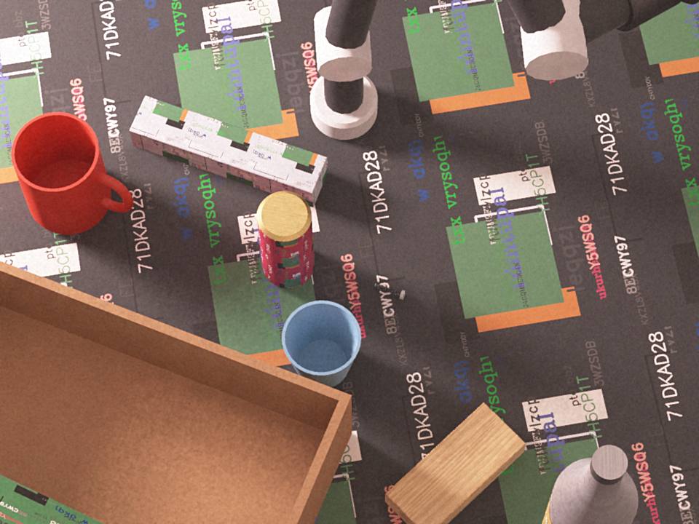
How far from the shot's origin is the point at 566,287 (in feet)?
6.960

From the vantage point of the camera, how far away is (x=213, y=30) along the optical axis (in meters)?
2.233

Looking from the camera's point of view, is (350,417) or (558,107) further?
(558,107)

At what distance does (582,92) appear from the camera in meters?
2.203

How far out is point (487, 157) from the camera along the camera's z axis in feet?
7.139

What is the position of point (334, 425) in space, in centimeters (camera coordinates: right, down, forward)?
(-1.4, 15.2, 194.3)

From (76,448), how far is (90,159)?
0.307 m

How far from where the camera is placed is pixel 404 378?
208.6 centimetres

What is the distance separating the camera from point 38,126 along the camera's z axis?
6.842 feet

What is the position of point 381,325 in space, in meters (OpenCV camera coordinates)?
(0.032, 0.064, 2.107)

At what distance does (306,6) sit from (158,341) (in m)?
0.445

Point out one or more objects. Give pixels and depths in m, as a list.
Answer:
- can (286, 239): 2.001 m
- box (228, 150): 2.138 m

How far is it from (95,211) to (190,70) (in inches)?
7.86

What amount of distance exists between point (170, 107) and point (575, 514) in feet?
2.090

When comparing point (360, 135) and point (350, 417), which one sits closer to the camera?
point (350, 417)

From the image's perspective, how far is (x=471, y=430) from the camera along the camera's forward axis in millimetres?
2034

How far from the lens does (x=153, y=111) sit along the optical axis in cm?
215.5
